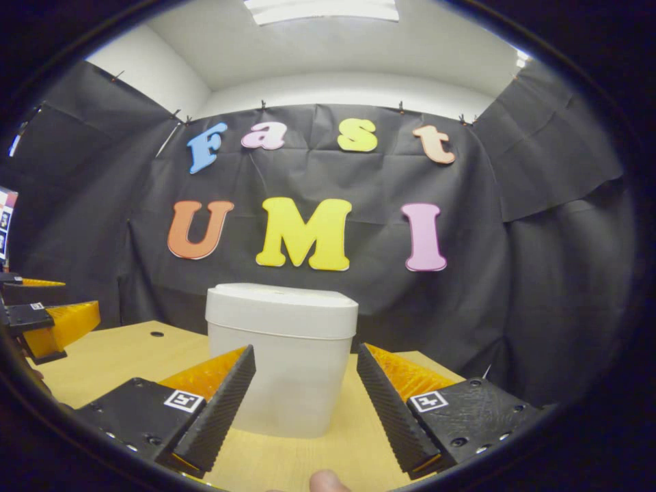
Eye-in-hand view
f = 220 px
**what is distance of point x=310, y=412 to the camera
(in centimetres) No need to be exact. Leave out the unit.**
21

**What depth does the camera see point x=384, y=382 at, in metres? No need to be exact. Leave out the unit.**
0.10

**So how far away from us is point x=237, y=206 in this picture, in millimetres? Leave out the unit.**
844

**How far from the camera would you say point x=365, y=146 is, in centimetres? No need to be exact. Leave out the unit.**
90

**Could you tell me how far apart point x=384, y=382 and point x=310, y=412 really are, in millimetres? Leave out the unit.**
213

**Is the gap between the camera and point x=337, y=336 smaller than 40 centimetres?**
Yes

